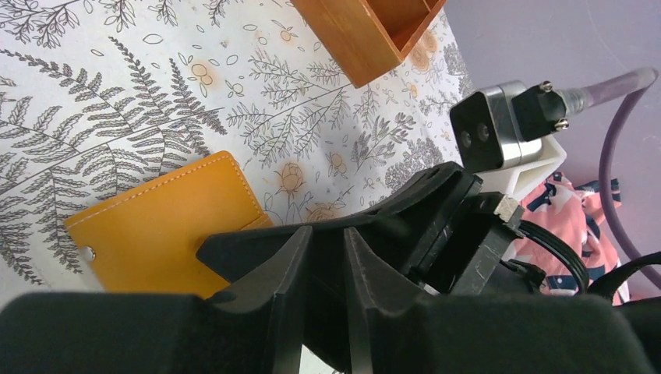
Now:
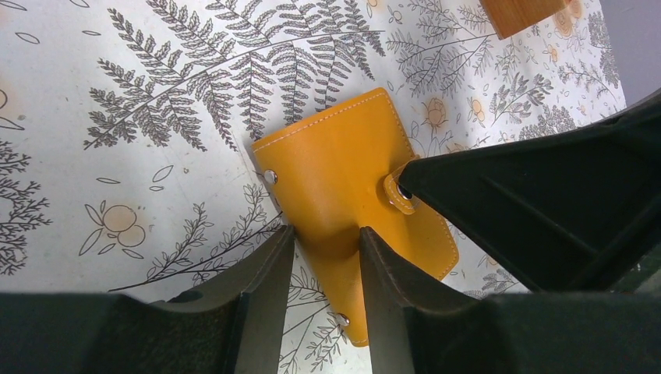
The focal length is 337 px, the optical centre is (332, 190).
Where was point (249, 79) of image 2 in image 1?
[52, 198]
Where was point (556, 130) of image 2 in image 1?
[422, 162]
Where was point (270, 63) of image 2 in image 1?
[80, 174]
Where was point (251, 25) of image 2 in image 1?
[49, 137]
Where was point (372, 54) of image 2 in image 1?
[211, 135]
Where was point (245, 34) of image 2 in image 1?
[41, 149]
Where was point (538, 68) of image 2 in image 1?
[398, 108]
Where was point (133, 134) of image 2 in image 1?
out of view
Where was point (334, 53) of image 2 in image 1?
[163, 145]
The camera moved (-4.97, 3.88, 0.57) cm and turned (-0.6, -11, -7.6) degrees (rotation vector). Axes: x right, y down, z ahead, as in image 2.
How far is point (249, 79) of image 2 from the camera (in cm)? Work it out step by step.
Same point in image 1: (52, 198)
Lens distortion: small
With the camera's turn undone = (52, 198) rotated by (0.6, 11, 7.6) degrees = (149, 165)
Parallax in x = 149 - 249 = -100 px
Pixels from centre = 149 - 332 = -183 px
Depth = (focal length · move right - pixels from centre · move ahead) / parallax = (337 · (-4.97) - (-183) · 0.57) / (-100) = (-1674.89 - (-104.31)) / (-100) = -1570.58 / (-100) = 15.7 cm
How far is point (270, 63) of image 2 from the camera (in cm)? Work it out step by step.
Same point in image 1: (80, 174)
Lens distortion: small
With the camera's turn undone = (80, 174) rotated by (0.6, 11, 7.6) degrees = (173, 147)
Parallax in x = 173 - 270 = -97 px
Pixels from centre = 173 - 332 = -159 px
Depth = (focal length · move right - pixels from centre · move ahead) / parallax = (337 · (-4.97) - (-159) · 0.57) / (-97) = (-1674.89 - (-90.63)) / (-97) = -1584.26 / (-97) = 16.3 cm
